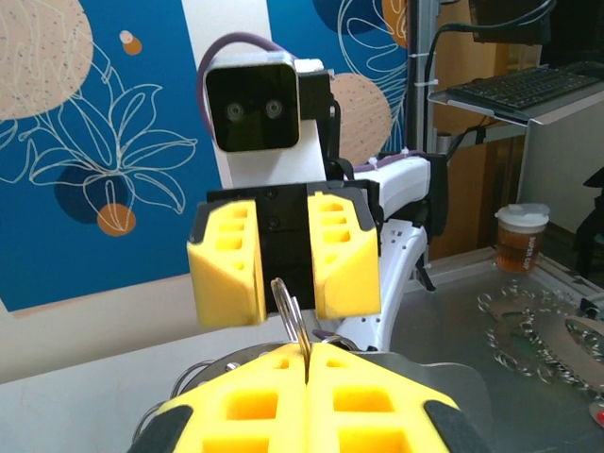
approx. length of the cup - 149 millimetres
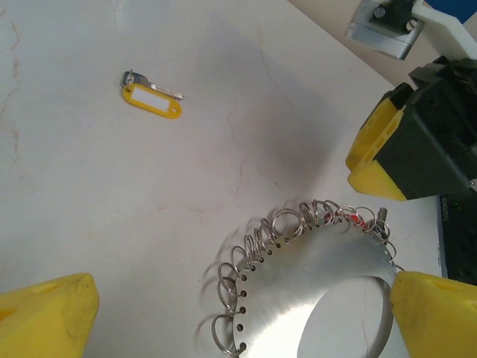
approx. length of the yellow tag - 49 millimetres
